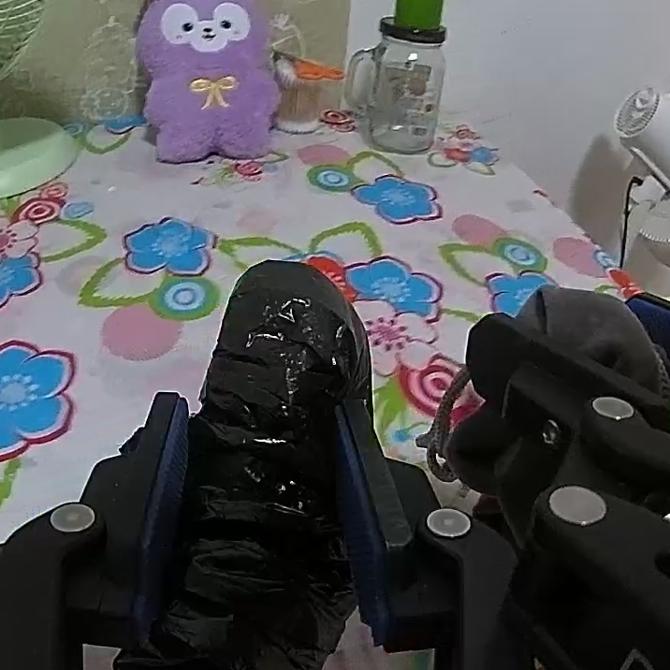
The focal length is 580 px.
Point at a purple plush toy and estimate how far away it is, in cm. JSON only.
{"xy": [203, 36], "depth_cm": 55.0}
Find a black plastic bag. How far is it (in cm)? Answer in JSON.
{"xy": [250, 623], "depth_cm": 8.5}
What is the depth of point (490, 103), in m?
0.756
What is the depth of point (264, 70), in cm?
58.2
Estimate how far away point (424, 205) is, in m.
0.520
